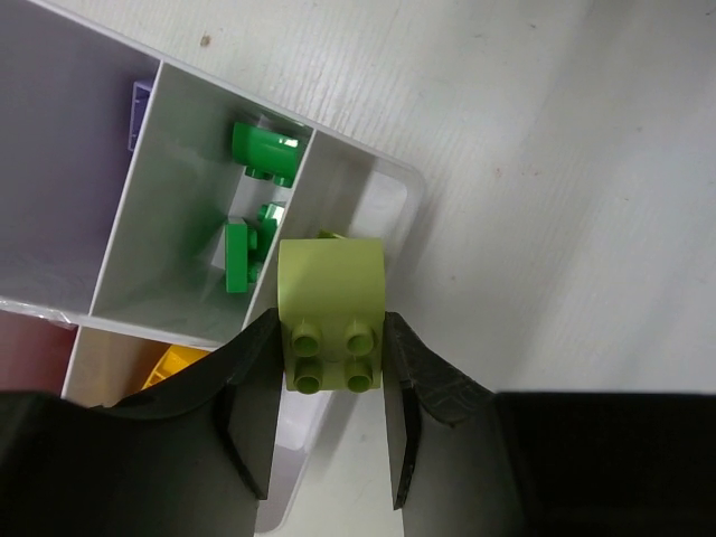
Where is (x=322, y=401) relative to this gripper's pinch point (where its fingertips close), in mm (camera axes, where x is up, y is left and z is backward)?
(-63, 11, -124)

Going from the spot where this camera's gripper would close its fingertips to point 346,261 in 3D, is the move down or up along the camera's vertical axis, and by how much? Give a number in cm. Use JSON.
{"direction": "up", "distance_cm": 2.0}

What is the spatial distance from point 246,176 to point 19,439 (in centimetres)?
20.4

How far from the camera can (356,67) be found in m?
0.24

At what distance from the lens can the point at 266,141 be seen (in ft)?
0.67

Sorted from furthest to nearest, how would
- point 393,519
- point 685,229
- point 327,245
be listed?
point 393,519
point 685,229
point 327,245

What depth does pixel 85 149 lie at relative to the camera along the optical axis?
18.6 centimetres

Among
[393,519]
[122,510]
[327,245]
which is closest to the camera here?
[122,510]

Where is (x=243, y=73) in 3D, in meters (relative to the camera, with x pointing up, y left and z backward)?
(0.114, 0.061, -0.249)

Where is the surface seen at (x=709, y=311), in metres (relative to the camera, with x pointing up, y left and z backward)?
(-0.022, -0.207, -0.250)

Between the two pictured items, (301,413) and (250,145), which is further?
(301,413)

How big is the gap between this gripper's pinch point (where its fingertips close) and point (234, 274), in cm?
7.3

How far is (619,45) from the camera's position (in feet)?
0.76

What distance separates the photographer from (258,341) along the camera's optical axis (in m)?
0.11

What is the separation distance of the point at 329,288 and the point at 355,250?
0.01 m

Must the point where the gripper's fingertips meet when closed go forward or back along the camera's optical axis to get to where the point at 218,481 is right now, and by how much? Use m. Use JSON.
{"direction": "back", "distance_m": 0.074}

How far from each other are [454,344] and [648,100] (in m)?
0.17

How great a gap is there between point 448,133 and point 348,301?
0.498ft

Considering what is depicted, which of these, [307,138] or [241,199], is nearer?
[307,138]

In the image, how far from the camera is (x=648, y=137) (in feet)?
0.78

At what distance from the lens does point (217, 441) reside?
2.93 inches

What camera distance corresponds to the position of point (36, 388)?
0.727 feet

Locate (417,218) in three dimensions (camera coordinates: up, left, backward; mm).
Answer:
(31, -39, -255)

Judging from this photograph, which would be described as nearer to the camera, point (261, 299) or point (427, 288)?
point (261, 299)

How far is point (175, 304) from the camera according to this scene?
192mm

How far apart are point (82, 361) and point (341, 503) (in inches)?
7.77

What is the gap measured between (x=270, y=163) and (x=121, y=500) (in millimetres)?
180
